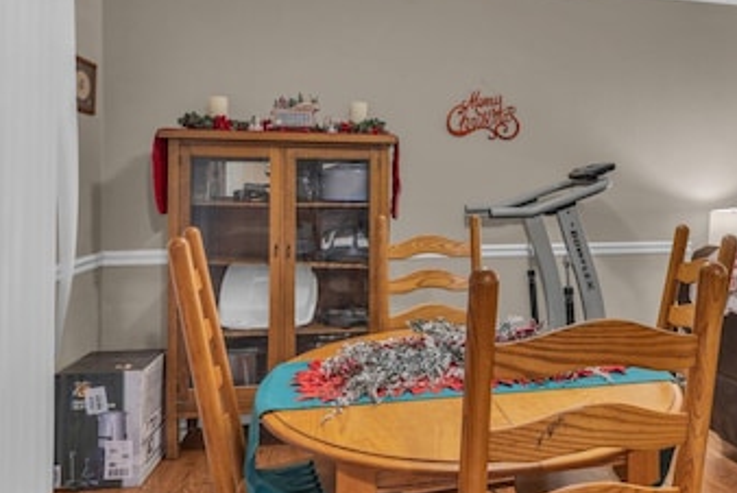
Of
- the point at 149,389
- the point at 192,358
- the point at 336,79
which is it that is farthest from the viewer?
the point at 336,79

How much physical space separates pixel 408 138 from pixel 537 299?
3.75ft

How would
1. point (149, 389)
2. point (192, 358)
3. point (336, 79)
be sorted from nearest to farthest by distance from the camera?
point (192, 358) < point (149, 389) < point (336, 79)

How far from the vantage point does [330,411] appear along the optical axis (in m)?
1.38

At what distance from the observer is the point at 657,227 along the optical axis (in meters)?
3.77

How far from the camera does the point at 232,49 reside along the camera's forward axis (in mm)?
3463

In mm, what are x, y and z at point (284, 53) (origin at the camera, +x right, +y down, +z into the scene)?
(-421, -1020, 3481)

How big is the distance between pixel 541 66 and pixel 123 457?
9.17 ft

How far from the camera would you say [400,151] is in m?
3.55

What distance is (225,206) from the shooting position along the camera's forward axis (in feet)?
10.4

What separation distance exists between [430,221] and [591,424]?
2779 millimetres

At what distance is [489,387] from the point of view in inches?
32.5

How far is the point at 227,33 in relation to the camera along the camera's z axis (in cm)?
345

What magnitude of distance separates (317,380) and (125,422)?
150 centimetres

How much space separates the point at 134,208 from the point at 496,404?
2564mm

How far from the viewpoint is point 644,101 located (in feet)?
12.2

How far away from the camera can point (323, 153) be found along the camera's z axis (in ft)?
10.1

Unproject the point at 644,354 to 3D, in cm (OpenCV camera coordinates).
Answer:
(38, 15, 86)

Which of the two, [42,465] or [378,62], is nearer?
[42,465]

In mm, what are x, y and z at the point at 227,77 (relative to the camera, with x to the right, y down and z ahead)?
(-697, -878, 3469)

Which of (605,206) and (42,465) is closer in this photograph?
(42,465)

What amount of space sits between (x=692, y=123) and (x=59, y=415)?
3.58 meters
